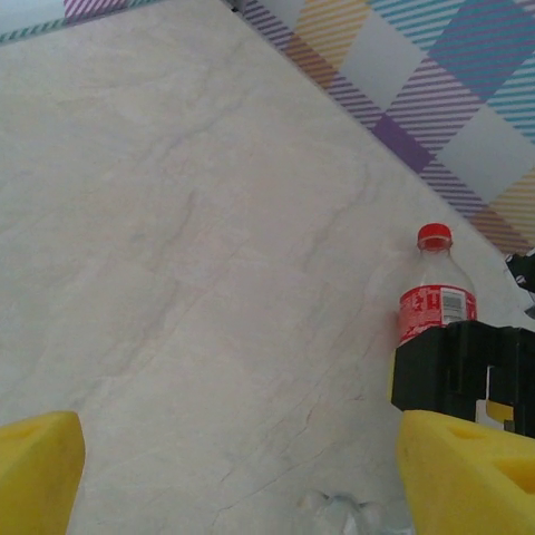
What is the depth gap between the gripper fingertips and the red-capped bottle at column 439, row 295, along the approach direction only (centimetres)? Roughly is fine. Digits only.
24
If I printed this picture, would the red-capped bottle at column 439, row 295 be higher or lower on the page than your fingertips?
Higher.
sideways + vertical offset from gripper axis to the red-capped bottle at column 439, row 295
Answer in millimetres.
166 to the right; 104 down
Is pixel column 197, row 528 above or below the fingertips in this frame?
Below.
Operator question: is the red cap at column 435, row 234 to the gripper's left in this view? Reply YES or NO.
NO.
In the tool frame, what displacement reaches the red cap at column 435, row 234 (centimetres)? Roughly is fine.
20 to the right; 9 down; 34 forward
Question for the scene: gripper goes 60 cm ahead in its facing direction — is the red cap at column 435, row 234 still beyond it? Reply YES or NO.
NO.
